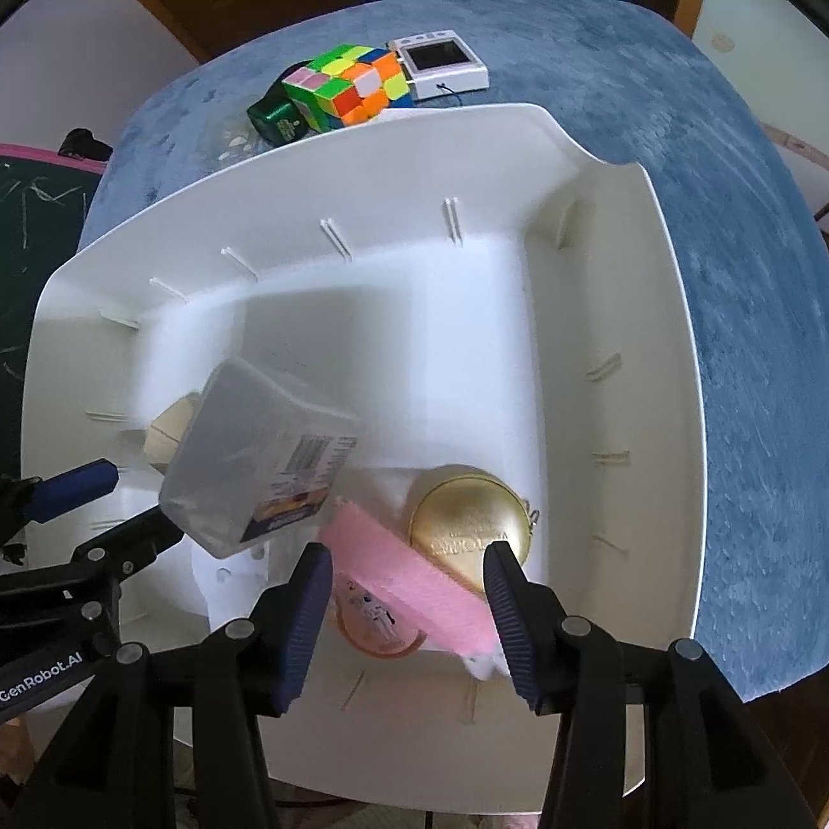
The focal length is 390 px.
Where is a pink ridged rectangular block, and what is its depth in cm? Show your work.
Location: (403, 574)
Edge pixels: (392, 610), (429, 561)
Size in pixels = sqrt((429 - 392)**2 + (610 - 561)**2) = 61 px
Physical size ~ 2.5 cm
Distance = focal length * physical size / size in pixels = 390 * 2.5 / 61 = 16.0 cm
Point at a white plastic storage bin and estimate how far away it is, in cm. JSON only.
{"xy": [625, 268], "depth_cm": 11.1}
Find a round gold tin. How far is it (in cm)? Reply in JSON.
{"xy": [470, 517], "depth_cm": 16.0}
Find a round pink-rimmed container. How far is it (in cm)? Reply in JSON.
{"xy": [377, 622], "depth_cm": 16.4}
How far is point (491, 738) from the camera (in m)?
0.13
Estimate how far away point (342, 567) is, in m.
0.15
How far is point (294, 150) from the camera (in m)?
0.11
